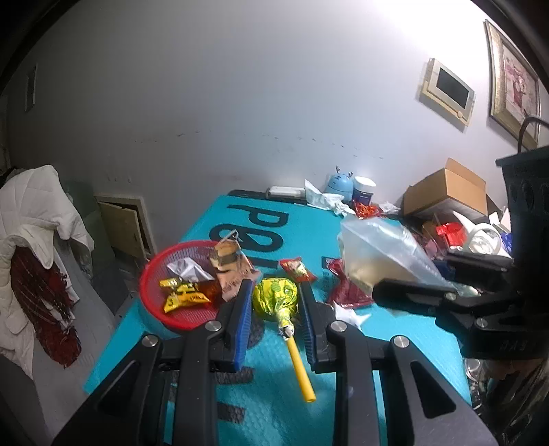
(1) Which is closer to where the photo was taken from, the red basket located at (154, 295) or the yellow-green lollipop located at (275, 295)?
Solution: The yellow-green lollipop, it seems.
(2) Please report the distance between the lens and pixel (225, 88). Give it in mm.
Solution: It's about 542mm away.
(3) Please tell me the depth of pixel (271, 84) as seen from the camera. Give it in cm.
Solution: It's roughly 52.5cm from the lens.
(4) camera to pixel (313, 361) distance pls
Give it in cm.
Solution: 6.6cm, roughly.
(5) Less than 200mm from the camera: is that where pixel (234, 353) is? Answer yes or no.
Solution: yes
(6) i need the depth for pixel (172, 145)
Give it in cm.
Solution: Estimated at 66.8cm.
